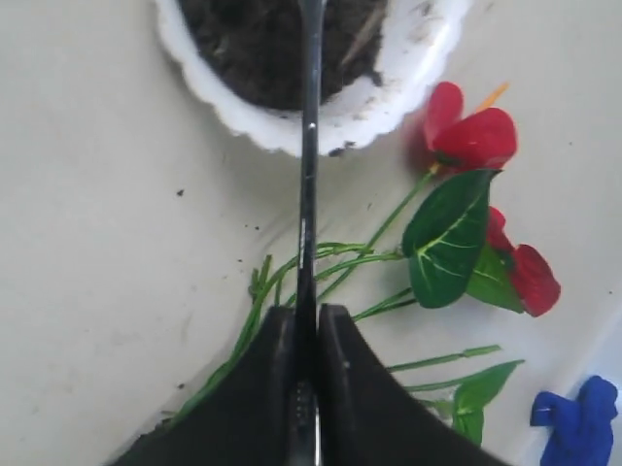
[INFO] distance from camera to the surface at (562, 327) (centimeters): 51.7
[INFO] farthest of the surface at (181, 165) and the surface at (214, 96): surface at (181, 165)
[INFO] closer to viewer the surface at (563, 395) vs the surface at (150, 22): surface at (150, 22)
